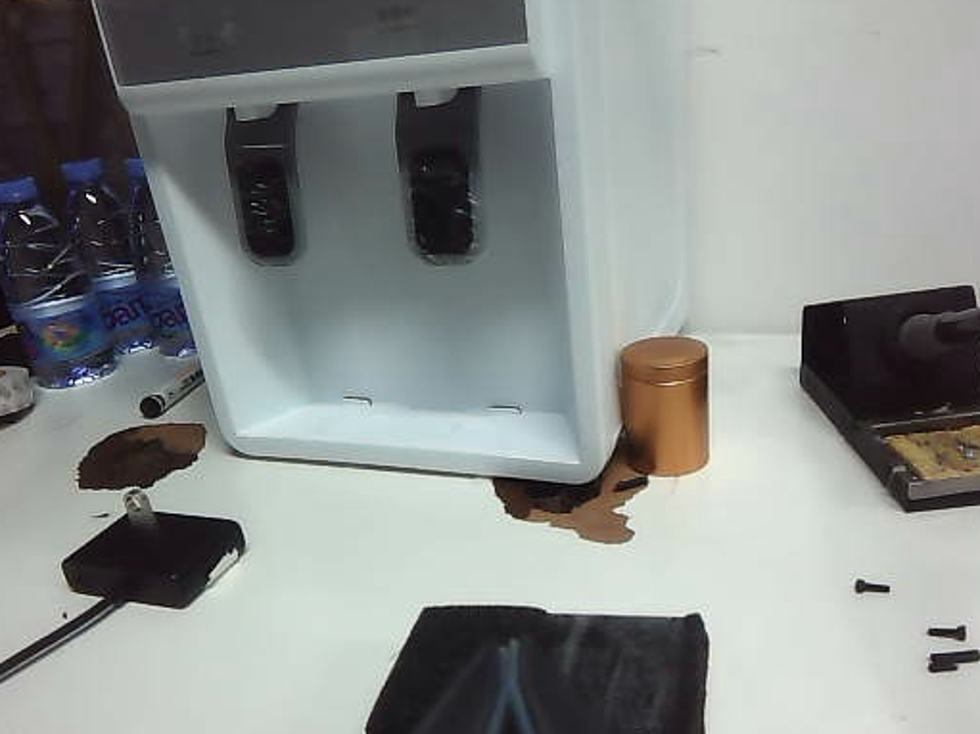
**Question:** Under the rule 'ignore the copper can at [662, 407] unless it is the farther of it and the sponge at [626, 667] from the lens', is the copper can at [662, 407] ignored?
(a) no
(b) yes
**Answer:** a

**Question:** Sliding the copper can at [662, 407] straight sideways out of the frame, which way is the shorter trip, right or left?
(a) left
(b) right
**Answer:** b

